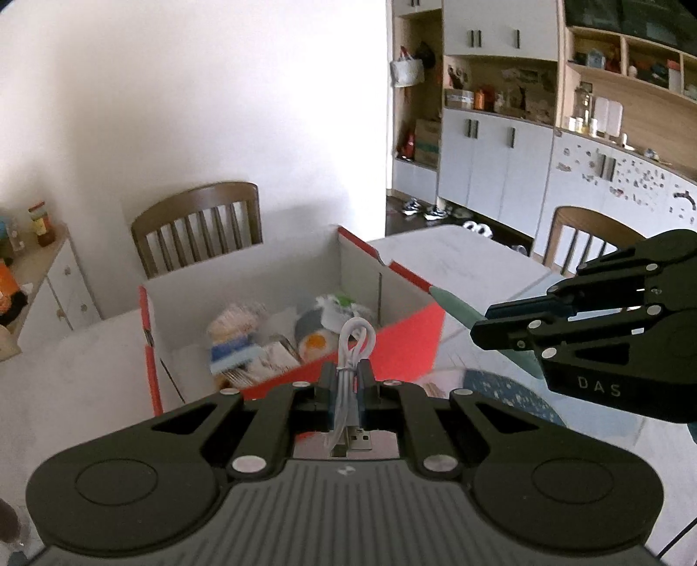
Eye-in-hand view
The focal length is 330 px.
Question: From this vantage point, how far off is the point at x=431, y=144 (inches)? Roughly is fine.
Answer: 101 in

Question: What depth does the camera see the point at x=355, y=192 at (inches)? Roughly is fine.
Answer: 53 in

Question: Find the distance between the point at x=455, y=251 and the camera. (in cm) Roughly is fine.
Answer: 62 cm

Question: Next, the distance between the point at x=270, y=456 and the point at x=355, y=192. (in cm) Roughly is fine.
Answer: 137 cm

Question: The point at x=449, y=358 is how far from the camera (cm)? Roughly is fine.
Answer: 39 cm

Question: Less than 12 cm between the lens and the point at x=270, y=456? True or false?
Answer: True

